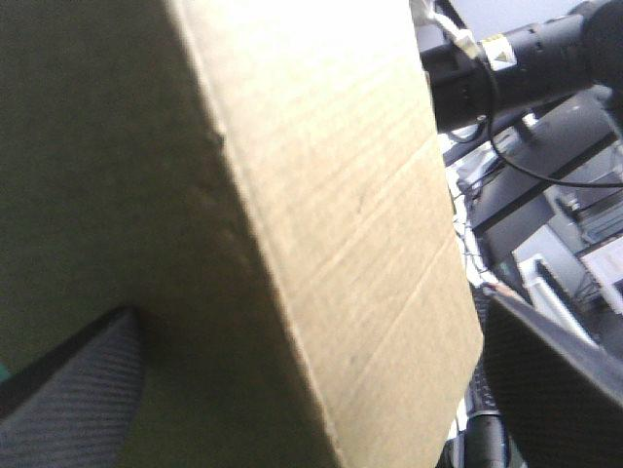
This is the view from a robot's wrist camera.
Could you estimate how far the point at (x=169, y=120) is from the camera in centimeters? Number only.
10.0
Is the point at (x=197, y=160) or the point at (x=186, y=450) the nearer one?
point at (x=197, y=160)
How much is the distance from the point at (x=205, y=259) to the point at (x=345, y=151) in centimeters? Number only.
5.2
